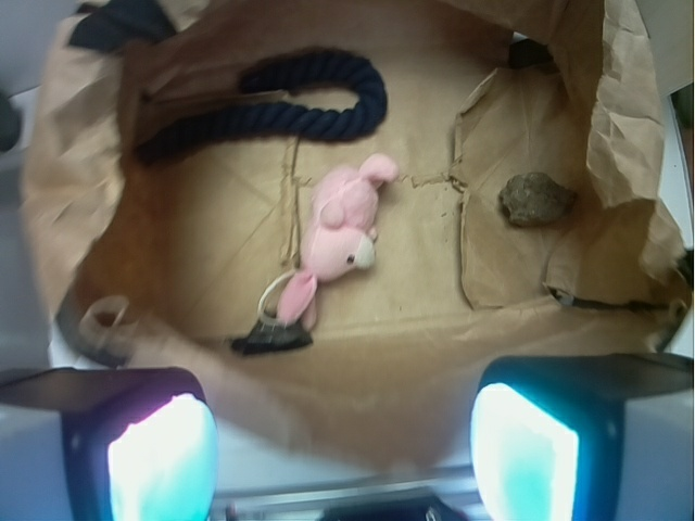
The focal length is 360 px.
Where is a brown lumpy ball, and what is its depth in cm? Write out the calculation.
Position in the image: (534, 200)
Endpoints: (536, 173), (536, 226)
Span in the image = 226 − 173 = 53 px
True span ≈ 3.1 cm
Distance from the camera = focal length × true span / span in the image = 360 × 3.1 / 53 = 21.1 cm
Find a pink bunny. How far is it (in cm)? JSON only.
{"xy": [338, 232], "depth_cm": 18.9}
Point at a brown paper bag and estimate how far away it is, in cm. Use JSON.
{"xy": [607, 119], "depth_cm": 13.3}
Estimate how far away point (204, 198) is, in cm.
22.2
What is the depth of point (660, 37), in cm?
18.7
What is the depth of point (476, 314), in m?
0.219
